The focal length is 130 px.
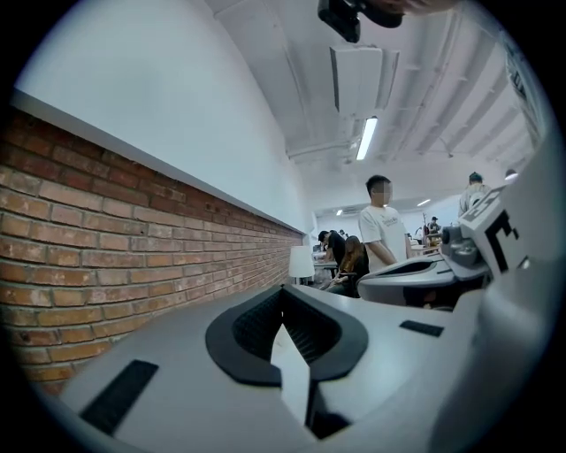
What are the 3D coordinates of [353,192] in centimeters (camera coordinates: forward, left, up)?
(340.2, -202.1, 84.1)

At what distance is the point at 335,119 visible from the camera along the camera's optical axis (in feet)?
6.483

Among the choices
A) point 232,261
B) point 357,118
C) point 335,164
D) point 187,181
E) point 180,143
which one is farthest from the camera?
point 335,164

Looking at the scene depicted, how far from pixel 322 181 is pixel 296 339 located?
391.7 centimetres

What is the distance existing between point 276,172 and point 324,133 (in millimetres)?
1714

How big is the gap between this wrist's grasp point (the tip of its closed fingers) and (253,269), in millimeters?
1074

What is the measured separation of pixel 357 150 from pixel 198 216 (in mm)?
3015

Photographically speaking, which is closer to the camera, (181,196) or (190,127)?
(190,127)

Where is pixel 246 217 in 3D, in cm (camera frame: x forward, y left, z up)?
(108.4, 28.6, 4.4)

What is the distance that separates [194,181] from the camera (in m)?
0.521

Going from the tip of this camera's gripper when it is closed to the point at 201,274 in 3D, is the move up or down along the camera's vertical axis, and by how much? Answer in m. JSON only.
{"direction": "down", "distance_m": 0.217}

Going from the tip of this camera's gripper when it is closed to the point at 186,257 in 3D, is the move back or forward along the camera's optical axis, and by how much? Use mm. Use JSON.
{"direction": "forward", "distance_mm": 429}

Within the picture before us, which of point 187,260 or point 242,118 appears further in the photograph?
point 242,118

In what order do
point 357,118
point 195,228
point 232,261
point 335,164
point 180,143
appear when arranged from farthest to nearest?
point 335,164, point 357,118, point 232,261, point 195,228, point 180,143

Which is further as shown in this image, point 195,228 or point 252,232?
point 252,232

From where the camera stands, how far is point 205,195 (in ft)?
2.280

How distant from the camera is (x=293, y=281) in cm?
225.9

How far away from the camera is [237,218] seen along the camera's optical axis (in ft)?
3.187

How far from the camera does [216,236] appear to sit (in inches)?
29.51

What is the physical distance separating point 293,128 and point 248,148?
5.591 ft

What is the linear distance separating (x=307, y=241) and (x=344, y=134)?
2.724m

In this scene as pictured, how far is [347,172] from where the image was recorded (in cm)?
341.3

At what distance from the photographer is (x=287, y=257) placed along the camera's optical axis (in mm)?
2124

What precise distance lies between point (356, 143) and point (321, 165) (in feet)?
3.910

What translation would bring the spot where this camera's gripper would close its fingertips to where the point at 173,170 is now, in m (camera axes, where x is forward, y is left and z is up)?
(0.301, 0.418, 0.254)

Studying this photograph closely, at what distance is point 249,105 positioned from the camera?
100.4 cm

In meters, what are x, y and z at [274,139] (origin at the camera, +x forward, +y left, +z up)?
(1.641, 0.084, 1.134)
